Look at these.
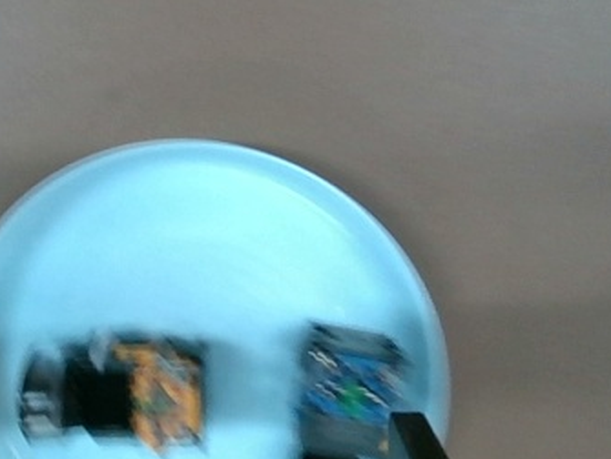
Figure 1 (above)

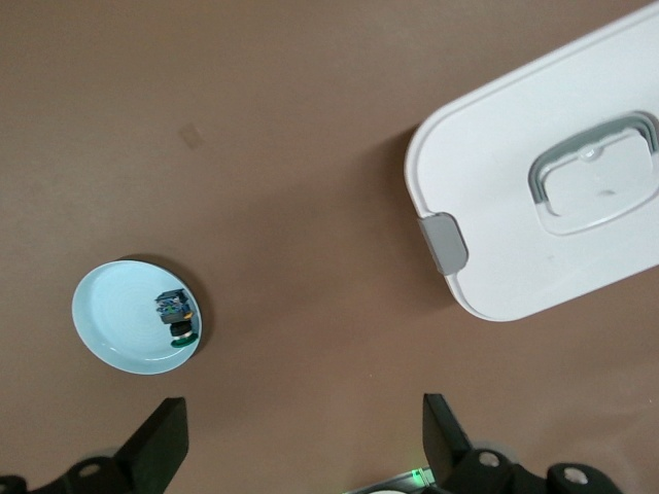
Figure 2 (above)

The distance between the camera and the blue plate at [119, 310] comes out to 59 centimetres.
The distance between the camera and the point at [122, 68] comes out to 49 centimetres.
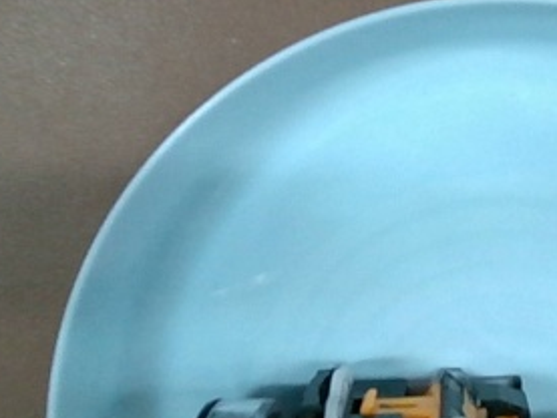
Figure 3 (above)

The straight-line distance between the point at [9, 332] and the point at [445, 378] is 10 centimetres.
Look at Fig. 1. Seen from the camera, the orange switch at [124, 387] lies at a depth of 25 centimetres.
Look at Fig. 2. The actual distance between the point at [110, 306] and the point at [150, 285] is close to 7 centimetres.
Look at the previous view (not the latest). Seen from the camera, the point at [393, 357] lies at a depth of 62 centimetres.
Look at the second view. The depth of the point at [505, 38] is 47 centimetres.
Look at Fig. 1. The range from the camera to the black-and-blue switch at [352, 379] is 26 centimetres.
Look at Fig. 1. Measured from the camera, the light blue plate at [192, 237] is 27 centimetres away.
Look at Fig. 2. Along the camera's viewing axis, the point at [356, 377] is 63 centimetres out.
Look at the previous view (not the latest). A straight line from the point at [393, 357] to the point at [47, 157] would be 56 centimetres long.
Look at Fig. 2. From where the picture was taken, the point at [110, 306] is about 58 centimetres away.
